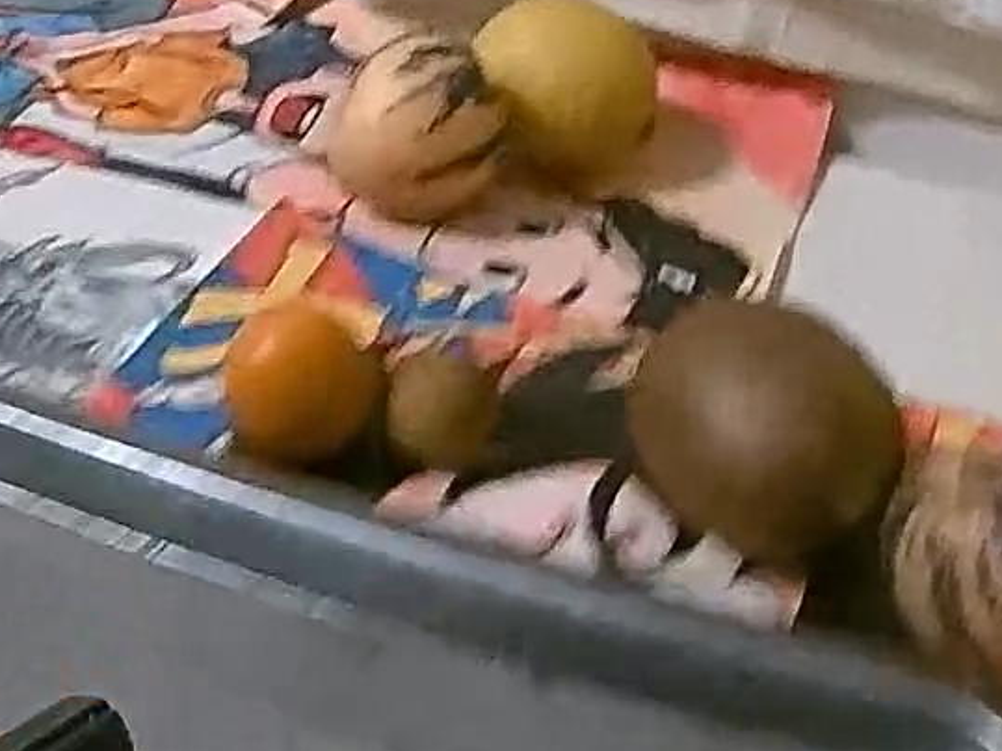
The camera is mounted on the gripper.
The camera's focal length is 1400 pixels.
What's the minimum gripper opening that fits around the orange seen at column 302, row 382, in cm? Roughly 3.4 centimeters.
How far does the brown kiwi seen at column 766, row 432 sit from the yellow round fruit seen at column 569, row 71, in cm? Roughly 18.0 centimeters.
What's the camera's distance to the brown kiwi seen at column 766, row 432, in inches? Roughly 11.0 inches.
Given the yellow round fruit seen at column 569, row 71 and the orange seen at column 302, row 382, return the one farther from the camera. The yellow round fruit.
